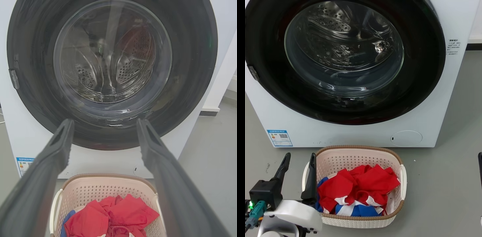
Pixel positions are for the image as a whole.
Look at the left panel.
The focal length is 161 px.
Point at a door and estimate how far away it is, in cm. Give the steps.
Pixel: (36, 82)
Opposite edges: (10, 75), (211, 75)
Size in pixels = 211 - 10 = 201 px
Real size ≈ 48.5 cm
Depth = focal length × real size / size in pixels = 161 × 48.5 / 201 = 38.8 cm
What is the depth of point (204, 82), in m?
0.405
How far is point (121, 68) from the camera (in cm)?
47.7
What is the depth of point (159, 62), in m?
0.442
